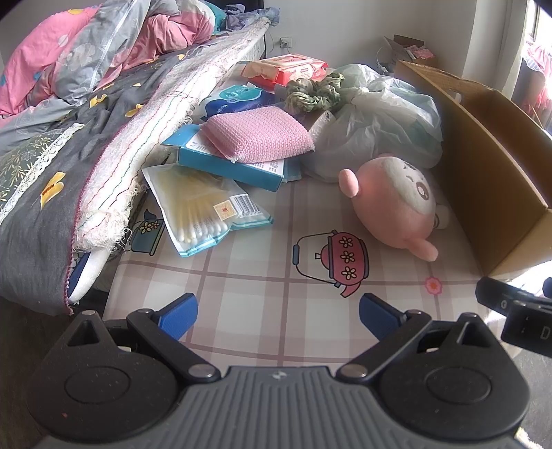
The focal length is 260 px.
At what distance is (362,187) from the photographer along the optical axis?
231mm

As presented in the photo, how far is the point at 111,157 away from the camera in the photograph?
255 millimetres

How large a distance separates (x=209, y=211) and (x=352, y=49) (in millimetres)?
2099

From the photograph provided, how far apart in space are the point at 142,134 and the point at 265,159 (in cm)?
17.9

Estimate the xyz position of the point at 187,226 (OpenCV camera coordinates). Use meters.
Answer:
(-0.086, -0.008, 0.229)

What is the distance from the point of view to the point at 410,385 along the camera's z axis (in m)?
0.050

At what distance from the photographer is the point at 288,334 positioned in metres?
0.207

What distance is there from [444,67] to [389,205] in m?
1.948

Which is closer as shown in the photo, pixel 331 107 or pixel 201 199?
pixel 201 199

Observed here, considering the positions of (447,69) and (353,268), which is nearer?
(353,268)

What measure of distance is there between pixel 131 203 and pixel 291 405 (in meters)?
0.273

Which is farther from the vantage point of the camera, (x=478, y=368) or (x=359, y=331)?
(x=359, y=331)

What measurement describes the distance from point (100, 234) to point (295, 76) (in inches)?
20.16

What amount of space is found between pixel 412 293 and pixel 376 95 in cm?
23.1

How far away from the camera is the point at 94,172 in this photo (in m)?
0.235

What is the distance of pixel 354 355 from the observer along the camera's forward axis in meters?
0.194

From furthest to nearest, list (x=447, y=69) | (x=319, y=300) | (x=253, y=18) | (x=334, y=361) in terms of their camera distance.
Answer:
1. (x=447, y=69)
2. (x=253, y=18)
3. (x=319, y=300)
4. (x=334, y=361)

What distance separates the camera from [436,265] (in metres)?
0.241

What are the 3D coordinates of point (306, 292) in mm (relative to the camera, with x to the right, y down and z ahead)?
(24, 53, 230)

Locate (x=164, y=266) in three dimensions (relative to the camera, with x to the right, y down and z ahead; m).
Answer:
(-0.119, 0.032, 0.245)

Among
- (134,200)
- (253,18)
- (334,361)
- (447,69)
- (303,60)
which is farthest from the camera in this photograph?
(447,69)

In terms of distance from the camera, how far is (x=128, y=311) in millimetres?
212

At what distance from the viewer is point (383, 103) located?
0.260 meters
